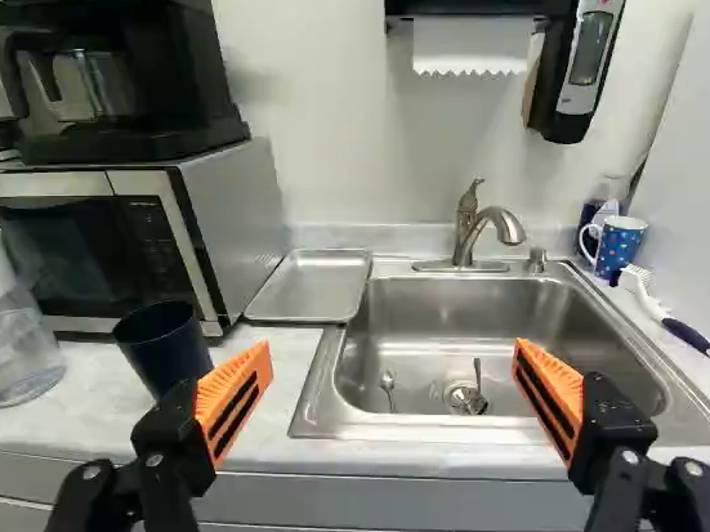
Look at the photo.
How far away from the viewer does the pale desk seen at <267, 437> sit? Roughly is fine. 17 inches
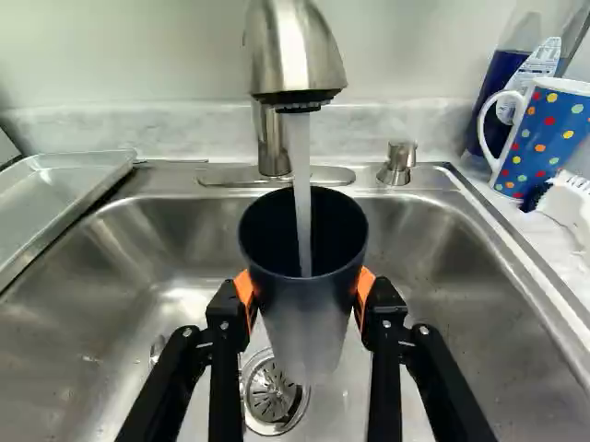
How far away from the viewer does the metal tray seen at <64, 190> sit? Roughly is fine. 14 inches
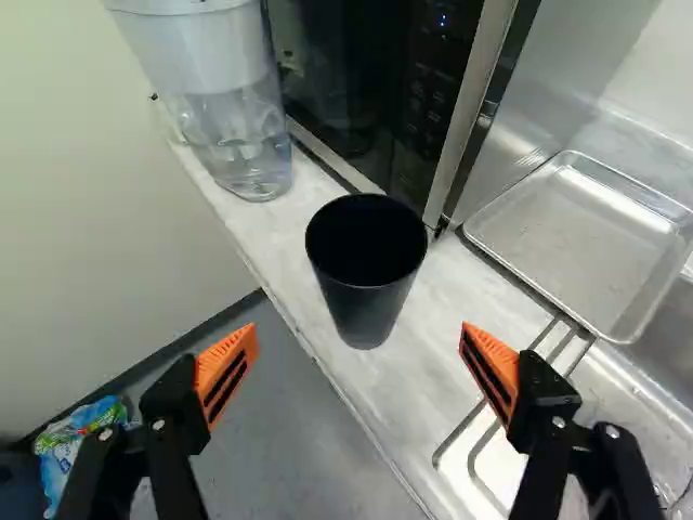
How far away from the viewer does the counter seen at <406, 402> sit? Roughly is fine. 11 inches
